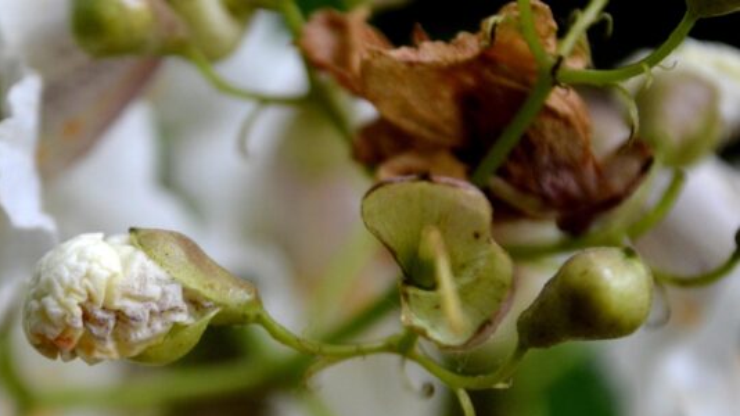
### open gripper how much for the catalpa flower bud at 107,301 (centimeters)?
around 0.9 cm

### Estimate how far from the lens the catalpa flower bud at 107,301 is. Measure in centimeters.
around 16.0 cm

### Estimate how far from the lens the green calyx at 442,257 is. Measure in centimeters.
around 16.0 cm

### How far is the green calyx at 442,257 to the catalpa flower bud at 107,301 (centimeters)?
around 2.5 cm

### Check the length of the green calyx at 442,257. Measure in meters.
around 0.013 m

